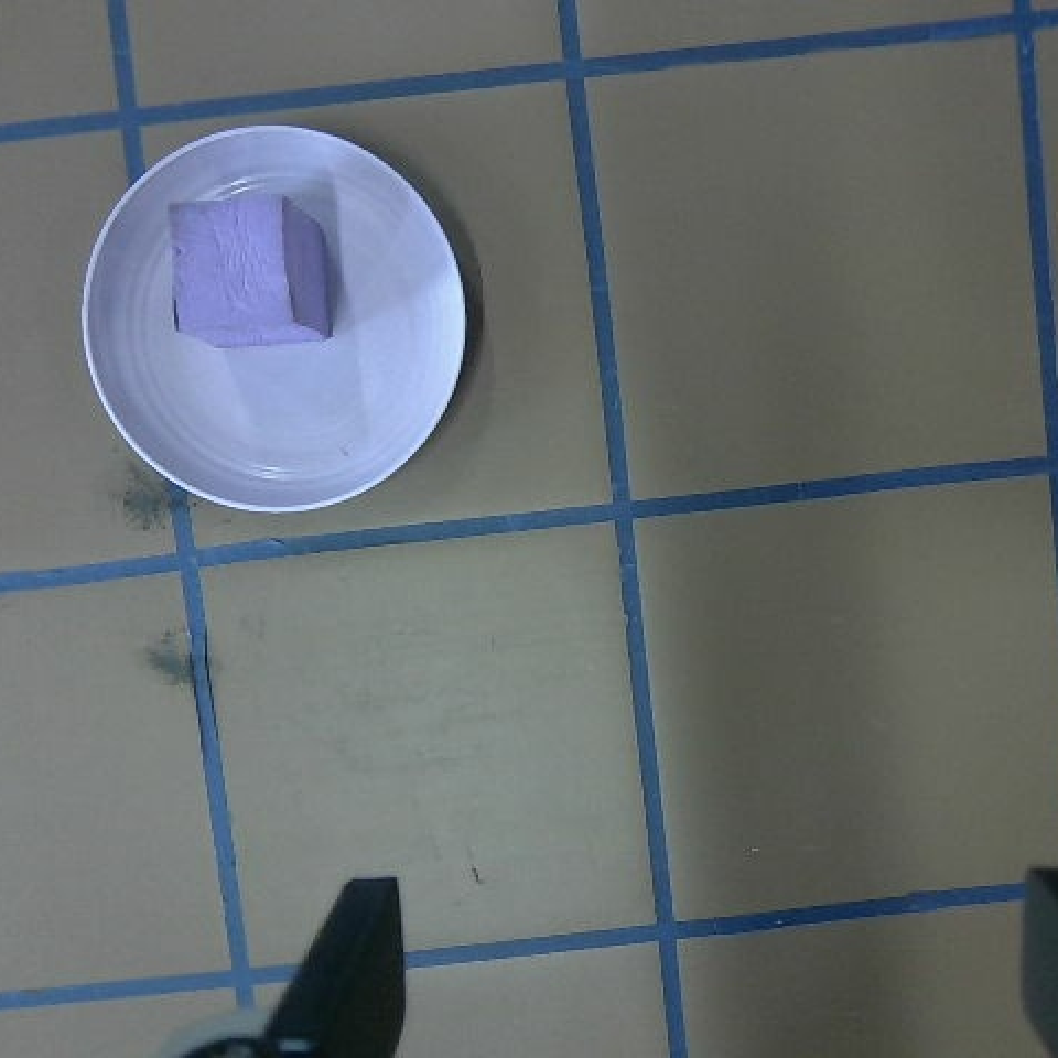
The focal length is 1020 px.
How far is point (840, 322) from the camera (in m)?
0.553
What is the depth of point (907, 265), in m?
0.552
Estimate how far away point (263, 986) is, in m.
0.570
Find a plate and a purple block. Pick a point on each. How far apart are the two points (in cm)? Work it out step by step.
Plate: pixel (263, 428), depth ≈ 54.9 cm
Purple block: pixel (250, 254), depth ≈ 48.5 cm
Offset across the image ≈ 7.9 cm
Depth offset = 54.9 − 48.5 = 6.4 cm
Straight-line distance = √(offset across the image² + depth offset²) = √(7.9² + 6.4²) = 10.2 cm
